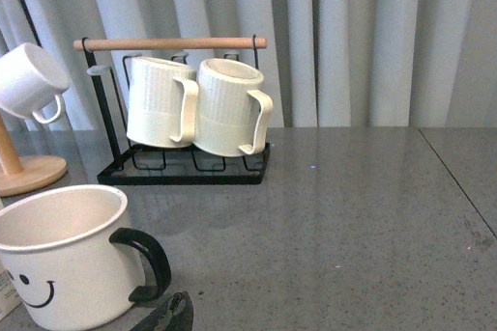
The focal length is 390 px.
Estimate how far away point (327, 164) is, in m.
0.575
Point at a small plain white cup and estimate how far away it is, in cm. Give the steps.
Pixel: (30, 80)
Endpoints: (25, 117), (36, 45)
Apparent span = √((36 - 25)² + (117 - 45)²) = 73 px
Actual span ≈ 9.4 cm
Distance = focal length × actual span / apparent span = 390 × 9.4 / 73 = 50.2 cm
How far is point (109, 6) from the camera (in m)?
0.635
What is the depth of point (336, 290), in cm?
33.4
